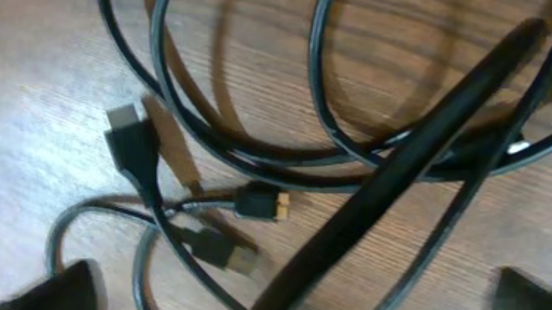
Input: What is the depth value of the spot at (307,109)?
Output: around 0.205 meters
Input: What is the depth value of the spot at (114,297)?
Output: around 0.305 meters
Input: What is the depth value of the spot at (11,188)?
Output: around 0.308 meters
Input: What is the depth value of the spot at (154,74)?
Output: around 0.232 meters
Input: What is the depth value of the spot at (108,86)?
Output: around 0.246 meters
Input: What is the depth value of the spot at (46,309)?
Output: around 0.078 meters
